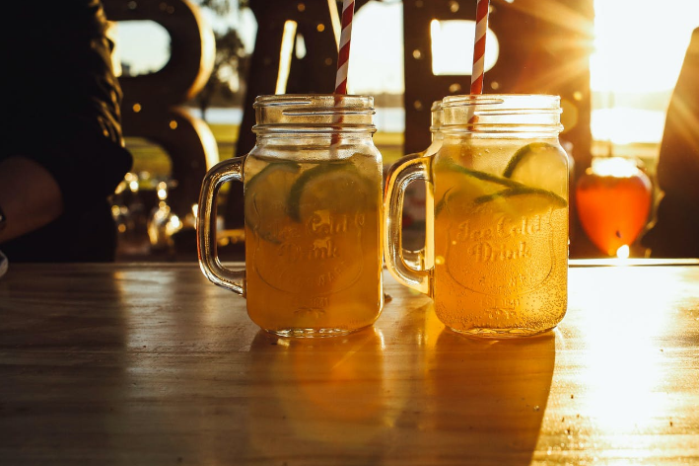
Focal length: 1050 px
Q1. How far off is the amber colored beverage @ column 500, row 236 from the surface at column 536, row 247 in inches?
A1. 0.8 inches

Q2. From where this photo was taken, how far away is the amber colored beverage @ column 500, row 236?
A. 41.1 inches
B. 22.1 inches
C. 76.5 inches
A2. B. 22.1 inches

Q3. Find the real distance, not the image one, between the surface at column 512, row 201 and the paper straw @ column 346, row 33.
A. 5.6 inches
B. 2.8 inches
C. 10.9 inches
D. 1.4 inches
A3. A. 5.6 inches

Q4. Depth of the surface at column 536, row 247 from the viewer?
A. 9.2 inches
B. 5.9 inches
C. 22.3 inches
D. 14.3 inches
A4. C. 22.3 inches

